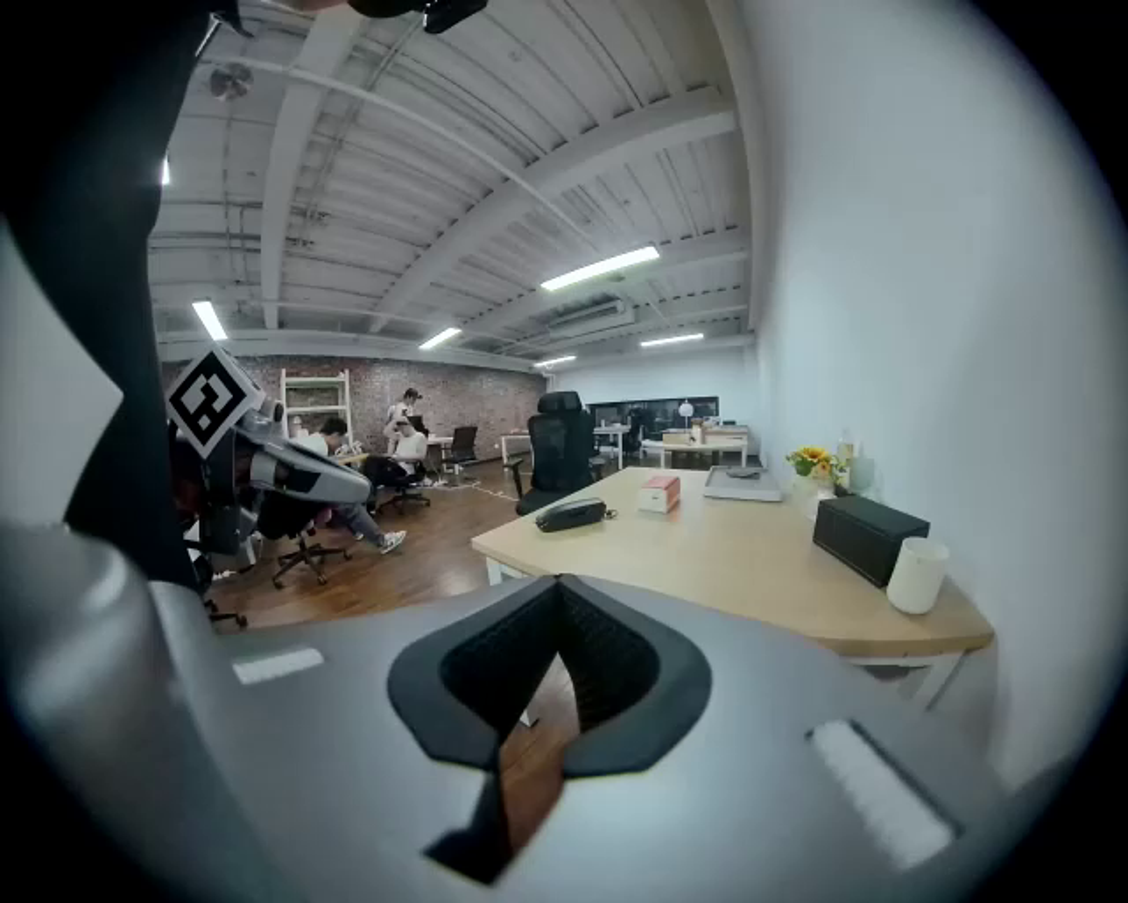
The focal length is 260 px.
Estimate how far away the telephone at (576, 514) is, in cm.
68.0
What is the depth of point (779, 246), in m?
1.338
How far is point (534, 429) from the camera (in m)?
2.002
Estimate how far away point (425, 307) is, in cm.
373.0
